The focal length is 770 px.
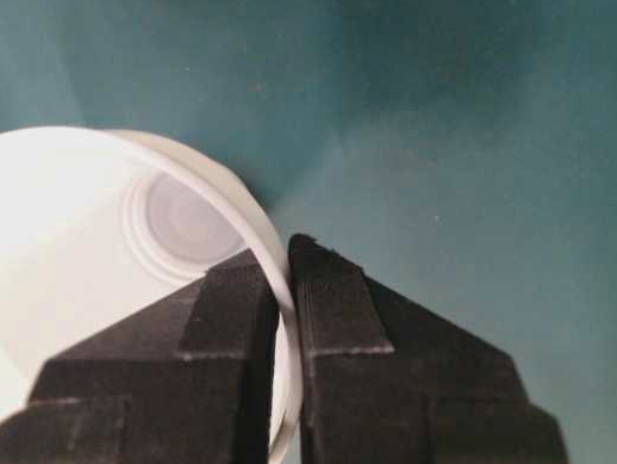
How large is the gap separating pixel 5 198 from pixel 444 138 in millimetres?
112

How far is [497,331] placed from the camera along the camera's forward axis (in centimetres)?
22.1

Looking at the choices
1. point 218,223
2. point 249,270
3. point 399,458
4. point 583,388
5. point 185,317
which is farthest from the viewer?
point 583,388

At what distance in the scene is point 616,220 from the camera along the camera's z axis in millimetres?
211

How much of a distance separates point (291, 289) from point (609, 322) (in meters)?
0.129

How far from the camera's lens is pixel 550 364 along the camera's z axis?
0.225 meters

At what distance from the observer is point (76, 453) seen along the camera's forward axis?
3.07 inches

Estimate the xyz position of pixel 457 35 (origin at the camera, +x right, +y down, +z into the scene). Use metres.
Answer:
(0.038, -0.050, 0.197)

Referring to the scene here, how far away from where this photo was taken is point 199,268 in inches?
7.55

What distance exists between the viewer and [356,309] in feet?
0.351

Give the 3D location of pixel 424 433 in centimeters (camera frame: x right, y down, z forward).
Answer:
(1.2, 2.0, 7.8)

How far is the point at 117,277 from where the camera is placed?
0.177 meters

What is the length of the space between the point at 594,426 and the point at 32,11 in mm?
195

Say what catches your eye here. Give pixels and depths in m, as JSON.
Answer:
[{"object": "white cup", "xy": [55, 261], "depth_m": 0.164}]

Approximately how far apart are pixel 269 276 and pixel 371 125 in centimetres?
9.2

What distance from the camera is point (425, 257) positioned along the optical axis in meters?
0.215

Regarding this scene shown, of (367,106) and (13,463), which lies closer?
(13,463)

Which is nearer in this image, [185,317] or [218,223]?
[185,317]
